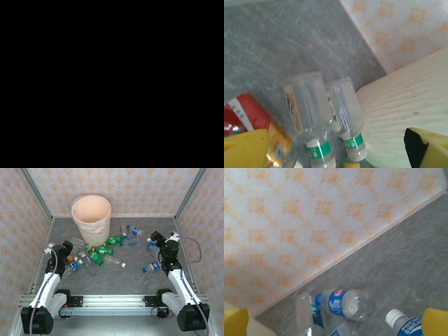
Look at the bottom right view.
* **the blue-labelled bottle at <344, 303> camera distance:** 36.0 centimetres
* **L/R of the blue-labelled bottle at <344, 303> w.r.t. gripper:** Right
